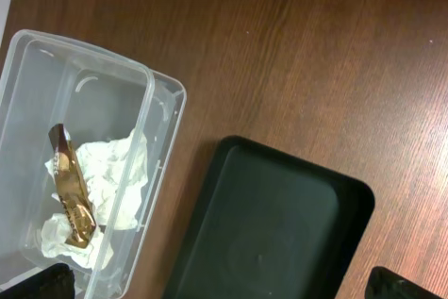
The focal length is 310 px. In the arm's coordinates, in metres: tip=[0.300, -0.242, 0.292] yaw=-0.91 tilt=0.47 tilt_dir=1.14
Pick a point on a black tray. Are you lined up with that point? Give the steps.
Black tray: at (282, 211)
Going straight down, the gripper lands at: (274, 193)
Gap right in the image ≈ 0.009 m
Gap up in the image ≈ -0.022 m
Image right, in the arm's axes = (cos(yaw), sin(yaw)) = (cos(-0.91), sin(-0.91)) = (0.614, -0.790)
Image up, in the arm's axes = (-sin(yaw), cos(yaw)) = (0.790, 0.614)
Move = gap right * image right + gap up * image up = 0.009 * (0.614, -0.790) + (-0.022) * (0.790, 0.614) = (-0.012, -0.021) m
New position = tip + move = (0.300, -0.242) + (-0.012, -0.021) = (0.288, -0.263) m
Length of the move = sqrt((-0.012)^2 + (-0.021)^2) = 0.024 m
Lined up (within 0.02 m)? 0.024 >= 0.02, so no
